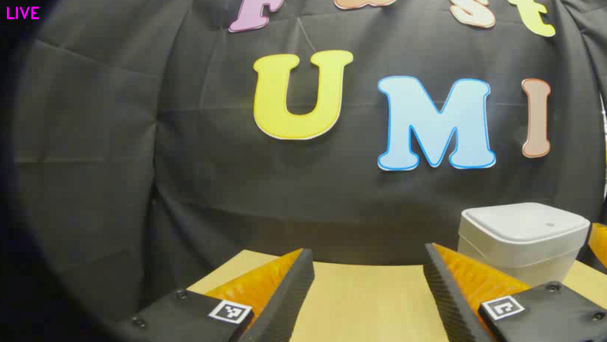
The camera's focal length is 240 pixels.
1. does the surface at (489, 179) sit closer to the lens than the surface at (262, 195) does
Yep.
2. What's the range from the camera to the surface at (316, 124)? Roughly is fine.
0.75 meters.
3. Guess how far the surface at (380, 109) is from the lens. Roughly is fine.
0.69 meters.
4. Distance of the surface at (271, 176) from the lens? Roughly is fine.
0.84 meters.
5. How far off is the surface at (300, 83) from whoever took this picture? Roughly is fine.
0.77 meters.
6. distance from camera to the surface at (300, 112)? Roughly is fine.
0.78 meters.
